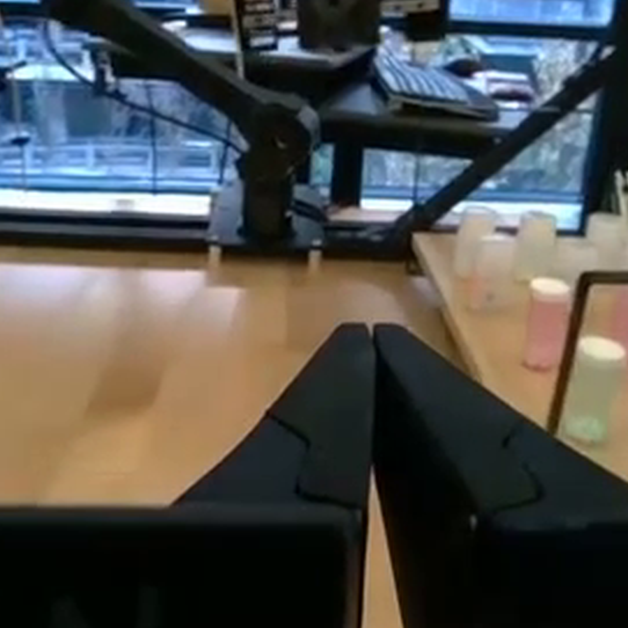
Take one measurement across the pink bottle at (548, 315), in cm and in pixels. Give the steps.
Actual size: about 6.8 cm
Opposite edges: (544, 370), (551, 278)
Apparent size = sqrt((551 - 544)^2 + (370 - 278)^2) = 92 px
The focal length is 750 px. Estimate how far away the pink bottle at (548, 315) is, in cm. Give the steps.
Depth = focal length * actual size / apparent size = 750 * 6.8 / 92 = 55.4 cm
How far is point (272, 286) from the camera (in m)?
0.751
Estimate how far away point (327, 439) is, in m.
0.070
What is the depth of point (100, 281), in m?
0.743
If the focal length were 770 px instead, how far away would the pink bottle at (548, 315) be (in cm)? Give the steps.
Depth = focal length * actual size / apparent size = 770 * 6.8 / 92 = 56.9 cm
